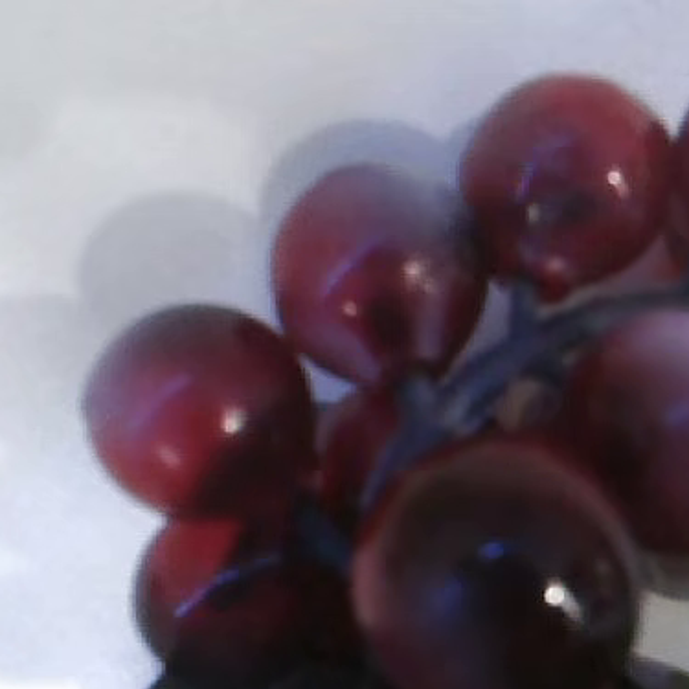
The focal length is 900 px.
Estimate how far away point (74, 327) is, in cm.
10.4
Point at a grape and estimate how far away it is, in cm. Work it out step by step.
Pixel: (379, 283)
Endpoints: (357, 166), (397, 375)
Size in the image = sqrt((397 - 357)**2 + (375 - 166)**2) = 213 px
True size ~ 2.1 cm
Distance from the camera = focal length * true size / size in the image = 900 * 2.1 / 213 = 8.9 cm
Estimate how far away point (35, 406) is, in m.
0.108
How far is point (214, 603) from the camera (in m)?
0.084
